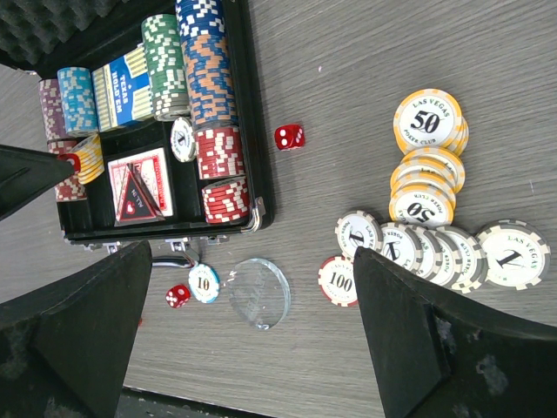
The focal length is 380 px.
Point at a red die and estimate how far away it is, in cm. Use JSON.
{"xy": [289, 134], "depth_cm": 28.9}
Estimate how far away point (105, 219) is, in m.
0.435
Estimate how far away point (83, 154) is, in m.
0.407
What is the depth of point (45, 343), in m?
0.077
